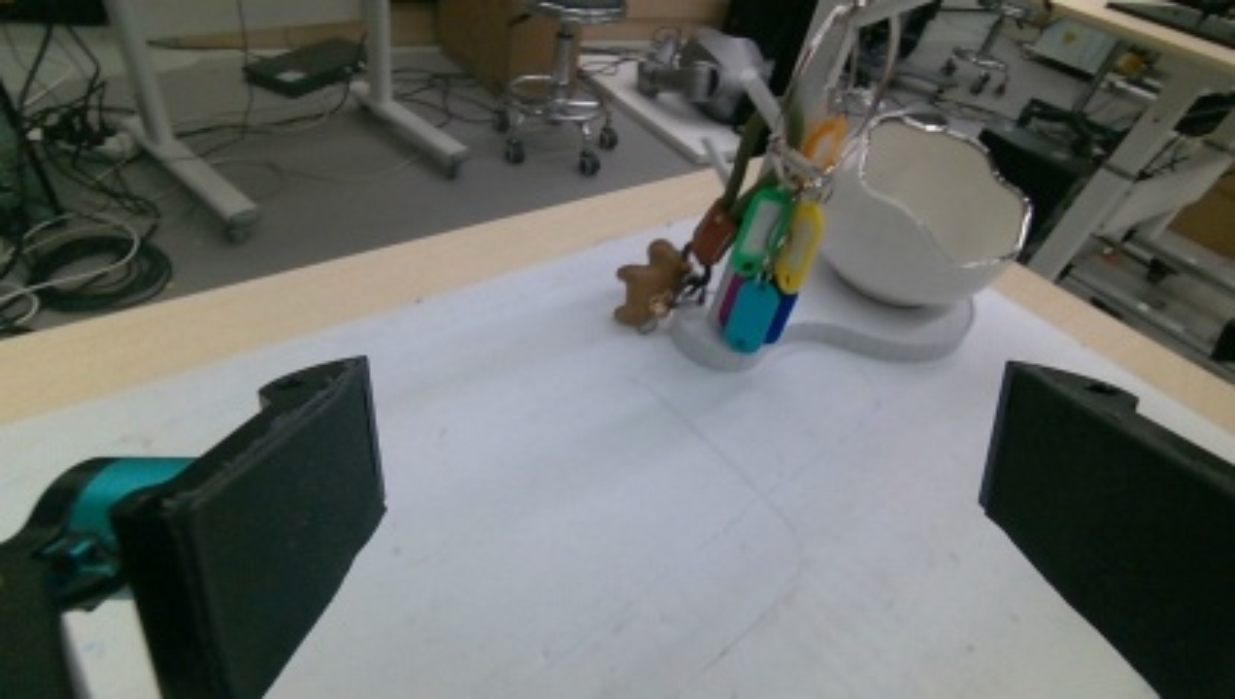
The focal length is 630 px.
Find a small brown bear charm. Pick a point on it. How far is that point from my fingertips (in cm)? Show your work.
Where the fingertips would meet: pixel (675, 384), depth: about 11.2 cm
Small brown bear charm: pixel (653, 281), depth: about 36.7 cm
Ahead = object depth - fingertip depth = 36.7 - 11.2 = 25.5 cm
Right of the fingertips: about 1.2 cm
Down from the fingertips: about -4.5 cm
Straight-line distance = sqrt(ahead^2 + right^2 + down^2) = sqrt(25.5^2 + 1.2^2 + (-4.5)^2) = 25.9 cm
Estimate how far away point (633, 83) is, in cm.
242.8
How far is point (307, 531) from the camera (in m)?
0.071
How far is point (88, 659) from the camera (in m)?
0.200
